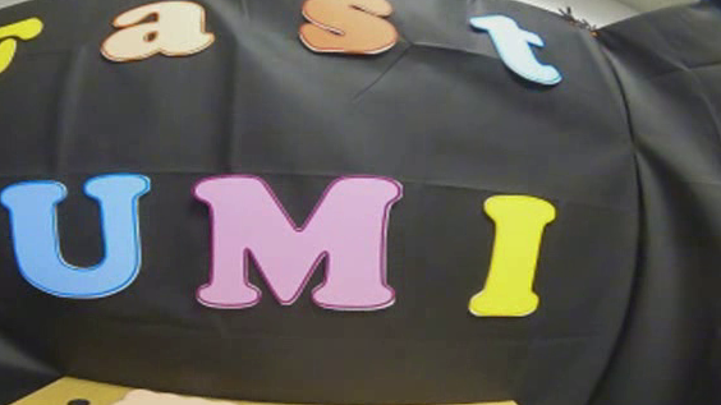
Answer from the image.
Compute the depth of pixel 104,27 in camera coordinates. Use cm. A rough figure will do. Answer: Estimated at 55 cm.
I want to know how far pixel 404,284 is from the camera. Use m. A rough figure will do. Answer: The depth is 0.67 m.
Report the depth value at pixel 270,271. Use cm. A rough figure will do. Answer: I'd say 63 cm.
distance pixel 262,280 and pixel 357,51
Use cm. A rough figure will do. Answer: 49 cm or so.
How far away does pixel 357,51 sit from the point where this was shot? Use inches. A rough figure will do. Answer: Looks like 24 in.
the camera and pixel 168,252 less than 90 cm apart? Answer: Yes
